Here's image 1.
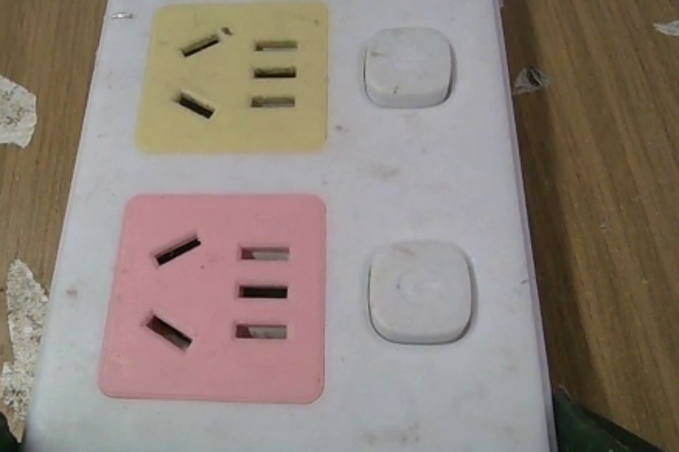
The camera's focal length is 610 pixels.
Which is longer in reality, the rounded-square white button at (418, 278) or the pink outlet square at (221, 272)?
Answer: The pink outlet square.
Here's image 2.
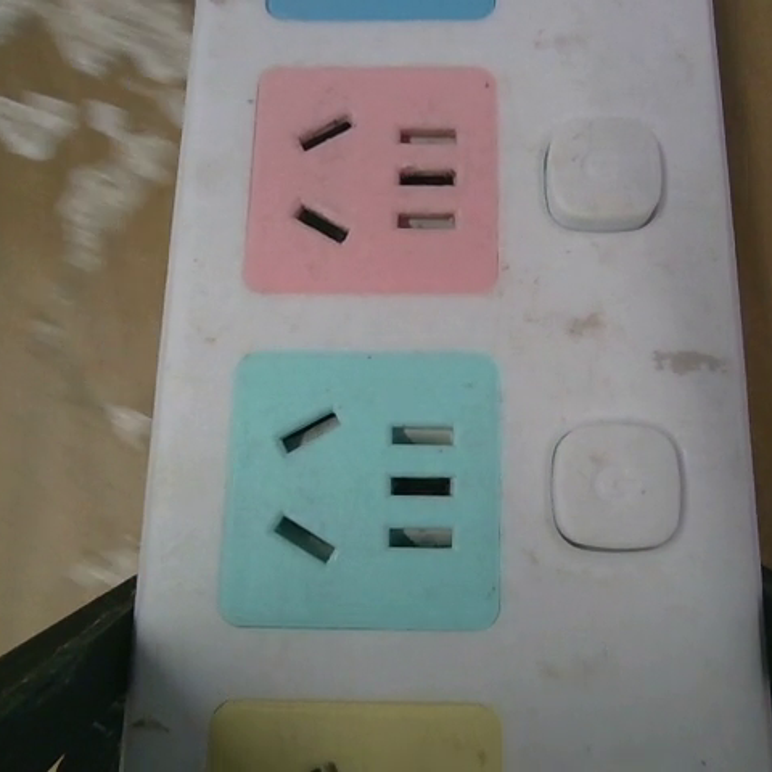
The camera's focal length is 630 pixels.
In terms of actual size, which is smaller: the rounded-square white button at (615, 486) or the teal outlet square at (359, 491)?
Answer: The rounded-square white button.
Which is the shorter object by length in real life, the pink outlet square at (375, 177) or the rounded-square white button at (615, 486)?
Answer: The rounded-square white button.
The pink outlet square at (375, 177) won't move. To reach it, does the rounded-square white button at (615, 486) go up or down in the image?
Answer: Up.
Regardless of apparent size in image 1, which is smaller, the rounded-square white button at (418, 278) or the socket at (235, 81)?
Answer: The rounded-square white button.
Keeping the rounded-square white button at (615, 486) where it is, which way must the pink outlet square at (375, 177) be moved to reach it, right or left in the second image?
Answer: Right.
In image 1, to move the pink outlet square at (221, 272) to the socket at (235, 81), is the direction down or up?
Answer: Up.
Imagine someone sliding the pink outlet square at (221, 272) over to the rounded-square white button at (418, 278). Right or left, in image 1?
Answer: Right.
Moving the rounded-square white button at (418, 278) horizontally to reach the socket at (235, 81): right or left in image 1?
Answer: Left.
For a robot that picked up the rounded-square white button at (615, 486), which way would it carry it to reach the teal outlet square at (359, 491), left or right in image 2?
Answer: Left.
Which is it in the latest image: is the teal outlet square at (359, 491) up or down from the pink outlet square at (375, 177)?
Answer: Down.
